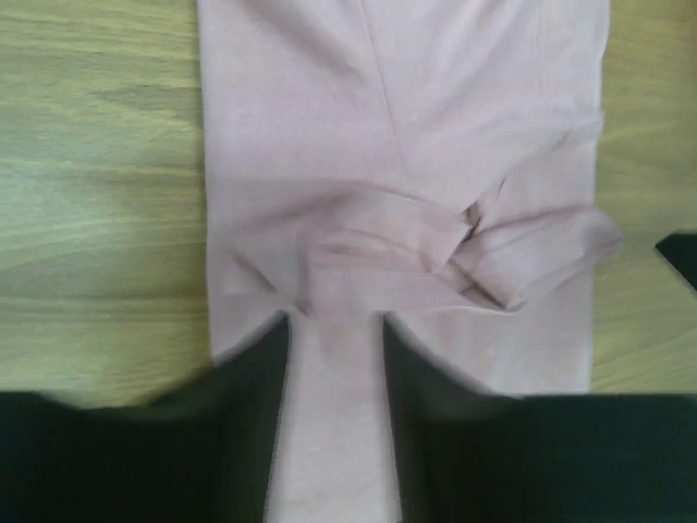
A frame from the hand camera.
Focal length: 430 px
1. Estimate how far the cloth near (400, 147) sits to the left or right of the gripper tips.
Right by 0.030 m.
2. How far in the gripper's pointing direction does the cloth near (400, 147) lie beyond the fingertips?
0.096 m.
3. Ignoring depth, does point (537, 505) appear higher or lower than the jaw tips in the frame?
Lower.
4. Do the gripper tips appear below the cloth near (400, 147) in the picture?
Yes.
